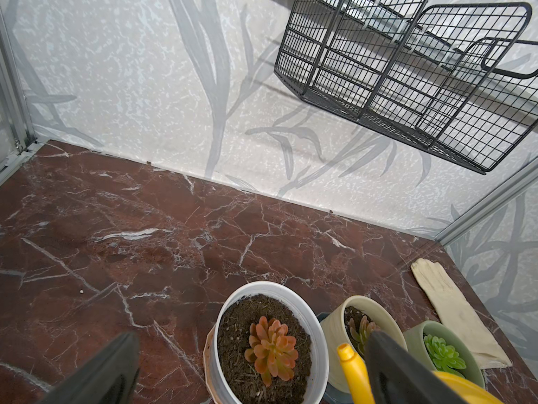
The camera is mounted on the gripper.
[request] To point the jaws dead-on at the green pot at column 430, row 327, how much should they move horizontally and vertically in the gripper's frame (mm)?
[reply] 297 millimeters to the right, then 248 millimeters down
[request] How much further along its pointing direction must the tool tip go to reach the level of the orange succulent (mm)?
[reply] 97 millimeters
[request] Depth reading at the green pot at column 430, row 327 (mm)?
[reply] 388 millimeters
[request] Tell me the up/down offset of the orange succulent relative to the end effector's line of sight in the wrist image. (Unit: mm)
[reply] 156 millimeters down
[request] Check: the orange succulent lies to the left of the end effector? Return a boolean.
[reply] false
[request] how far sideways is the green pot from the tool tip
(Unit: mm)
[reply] 297 millimeters to the right
